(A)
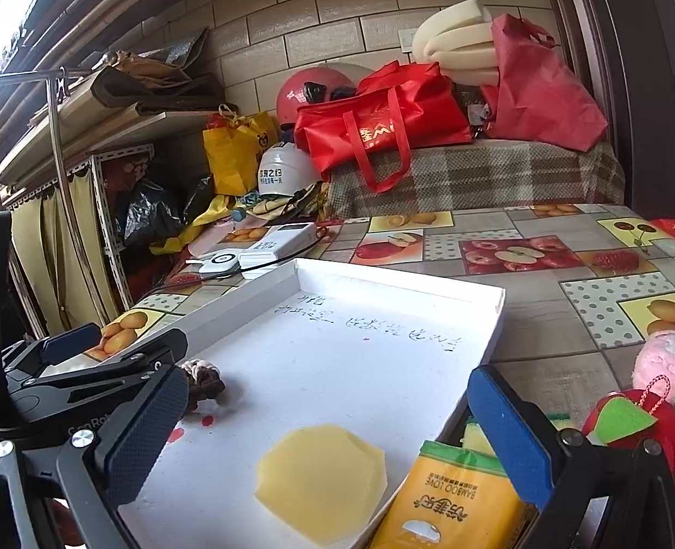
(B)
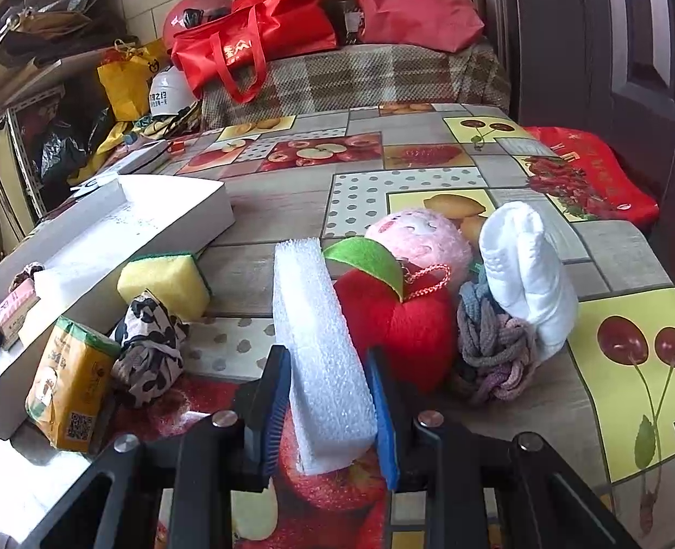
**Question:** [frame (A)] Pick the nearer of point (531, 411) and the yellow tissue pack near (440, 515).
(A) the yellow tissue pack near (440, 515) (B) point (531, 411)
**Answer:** B

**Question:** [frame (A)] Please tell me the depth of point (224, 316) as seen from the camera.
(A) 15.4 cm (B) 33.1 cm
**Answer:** B

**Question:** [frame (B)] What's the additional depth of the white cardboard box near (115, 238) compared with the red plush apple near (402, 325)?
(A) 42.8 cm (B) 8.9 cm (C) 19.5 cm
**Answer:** C

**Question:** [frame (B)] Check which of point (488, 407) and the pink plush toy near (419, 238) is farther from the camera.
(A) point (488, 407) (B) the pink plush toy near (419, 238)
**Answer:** B

